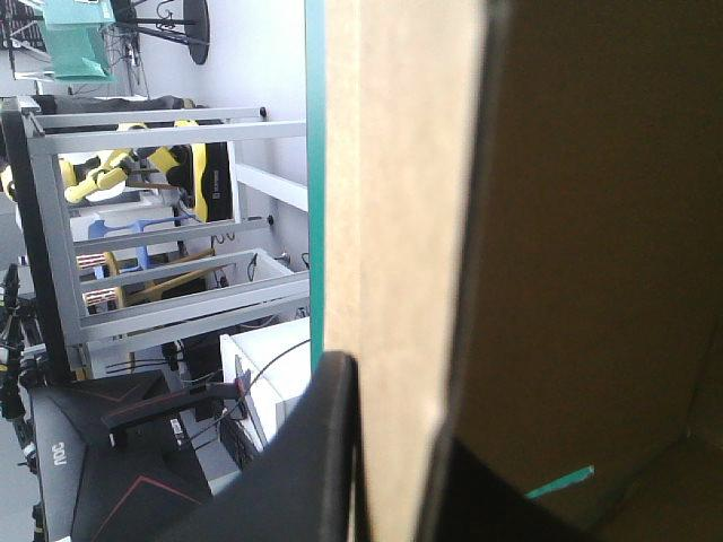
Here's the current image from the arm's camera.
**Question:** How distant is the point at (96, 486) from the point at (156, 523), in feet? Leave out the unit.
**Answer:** 0.6

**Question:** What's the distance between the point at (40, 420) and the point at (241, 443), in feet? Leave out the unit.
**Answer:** 1.7

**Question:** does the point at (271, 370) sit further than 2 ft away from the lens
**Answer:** Yep

